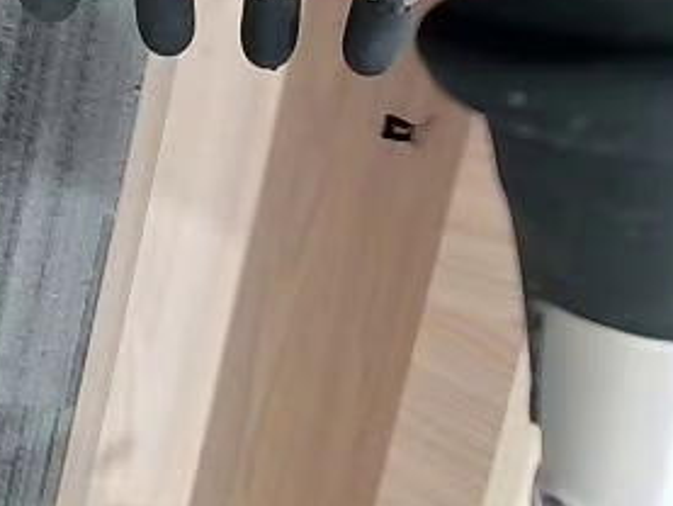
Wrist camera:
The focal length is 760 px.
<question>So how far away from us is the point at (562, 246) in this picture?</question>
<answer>About 2.6 in from the camera.</answer>
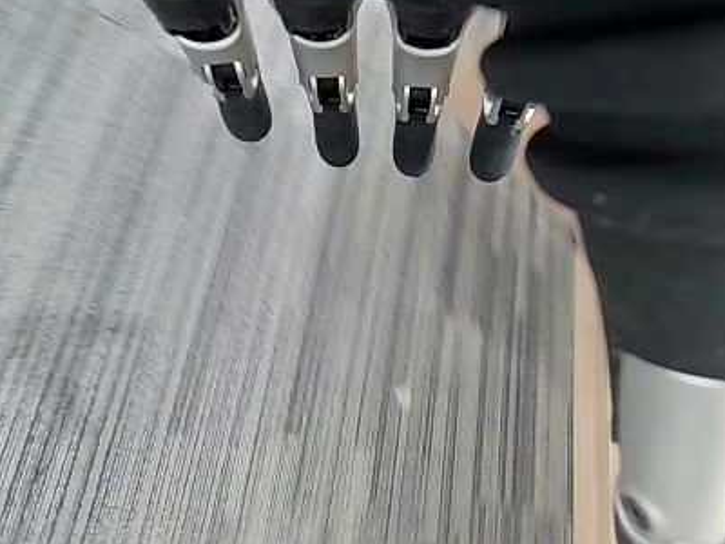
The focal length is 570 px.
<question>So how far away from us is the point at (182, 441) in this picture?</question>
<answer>About 22.6 in from the camera.</answer>
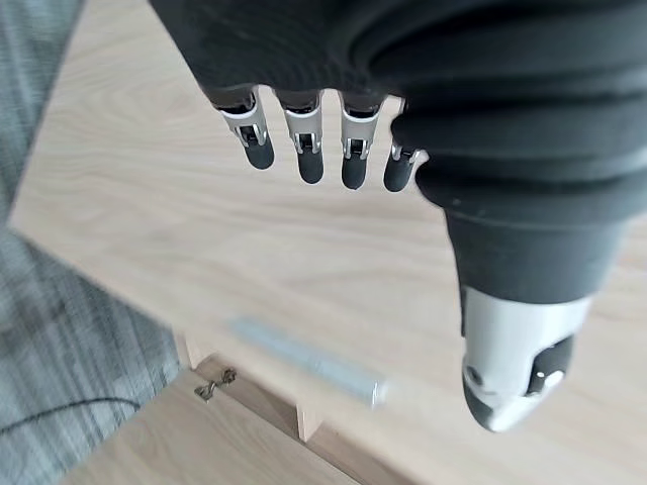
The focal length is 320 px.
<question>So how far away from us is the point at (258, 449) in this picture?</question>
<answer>About 25.6 in from the camera.</answer>
